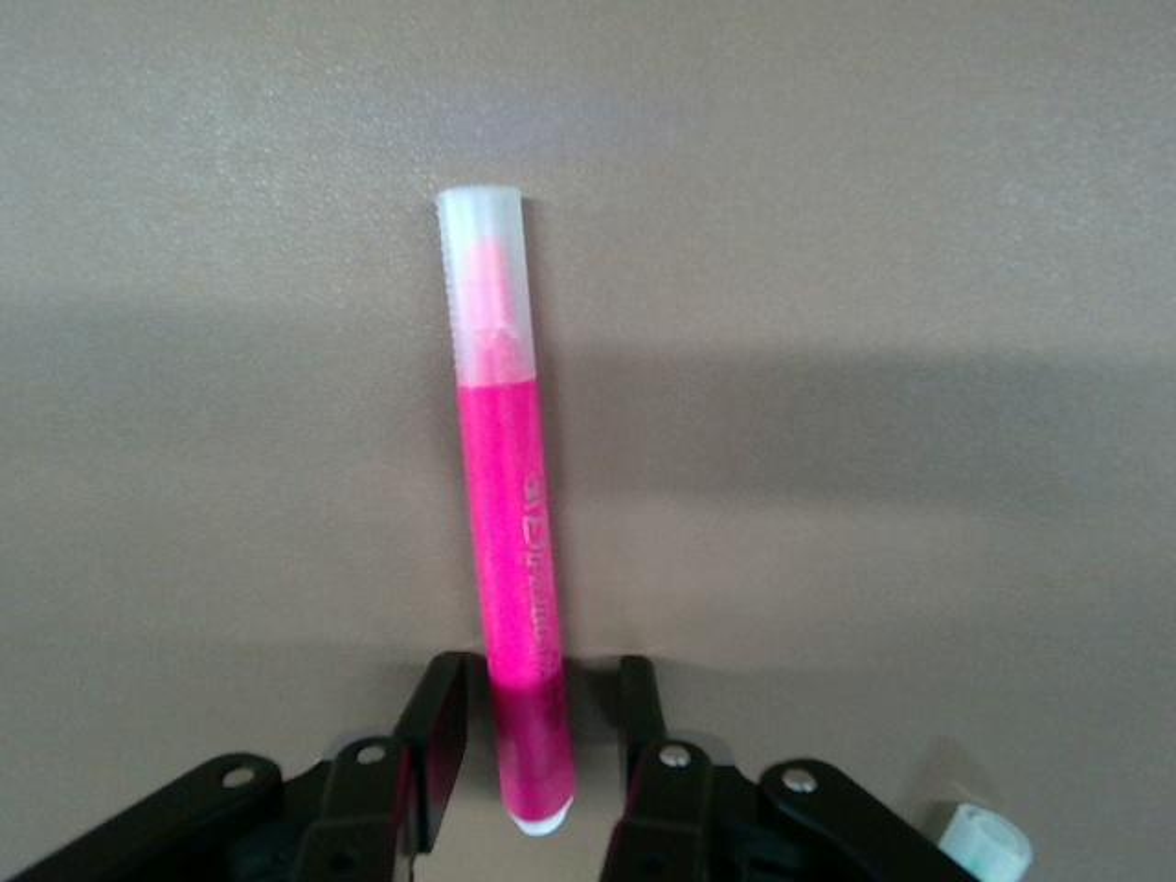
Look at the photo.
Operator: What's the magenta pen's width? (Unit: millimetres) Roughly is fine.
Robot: 16 mm, roughly.
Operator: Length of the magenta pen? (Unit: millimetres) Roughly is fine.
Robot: It's about 130 mm long.
